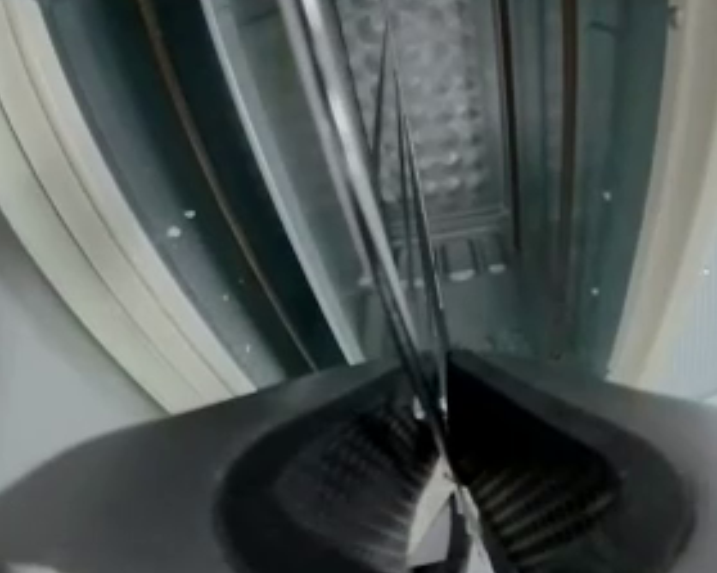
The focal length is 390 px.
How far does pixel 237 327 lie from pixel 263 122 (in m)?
0.146

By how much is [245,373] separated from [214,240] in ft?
0.263

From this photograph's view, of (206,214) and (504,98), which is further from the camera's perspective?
(504,98)

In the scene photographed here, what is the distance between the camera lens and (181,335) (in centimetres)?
18.4

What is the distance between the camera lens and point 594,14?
0.361 ft

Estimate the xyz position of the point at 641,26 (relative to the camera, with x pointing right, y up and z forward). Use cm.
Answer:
(9.6, 8.4, 8.9)

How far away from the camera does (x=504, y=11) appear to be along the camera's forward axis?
23.2cm

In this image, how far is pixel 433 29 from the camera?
274 mm

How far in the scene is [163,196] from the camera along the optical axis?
18.8 centimetres

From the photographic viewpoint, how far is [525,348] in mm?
300

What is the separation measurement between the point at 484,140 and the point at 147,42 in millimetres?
301

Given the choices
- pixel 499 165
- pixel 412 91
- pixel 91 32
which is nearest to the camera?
pixel 91 32

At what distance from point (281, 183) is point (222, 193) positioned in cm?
5.9

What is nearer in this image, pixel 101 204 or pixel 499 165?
pixel 101 204

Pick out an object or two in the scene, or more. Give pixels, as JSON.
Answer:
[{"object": "baking tray", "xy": [273, 127]}]

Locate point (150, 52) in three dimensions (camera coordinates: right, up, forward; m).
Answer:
(-0.100, 0.099, 0.148)

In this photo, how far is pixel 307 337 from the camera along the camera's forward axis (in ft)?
0.961

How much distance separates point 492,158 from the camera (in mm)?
356
